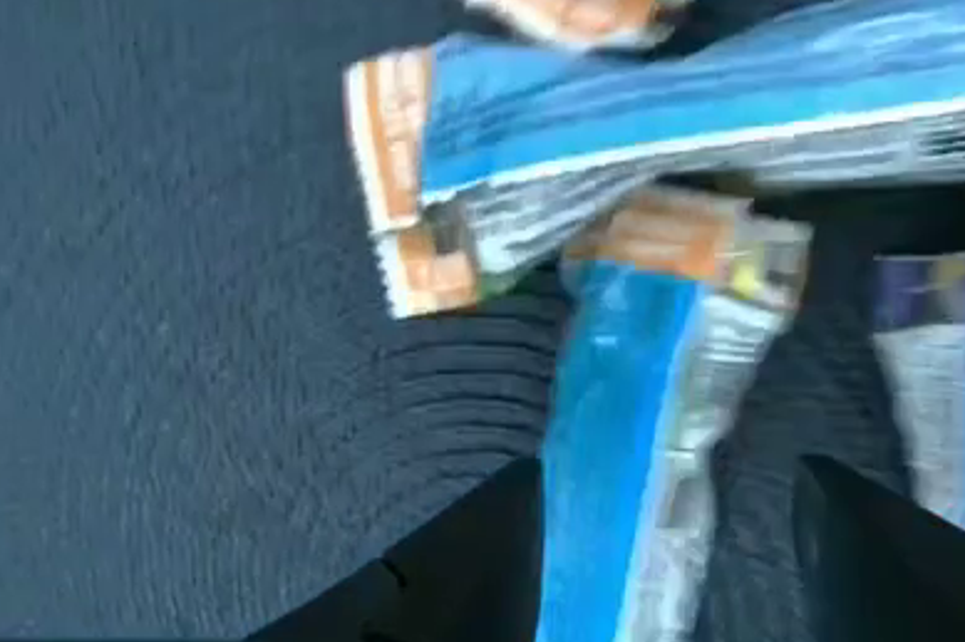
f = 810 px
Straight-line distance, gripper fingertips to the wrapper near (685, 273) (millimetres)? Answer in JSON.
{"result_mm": 35}
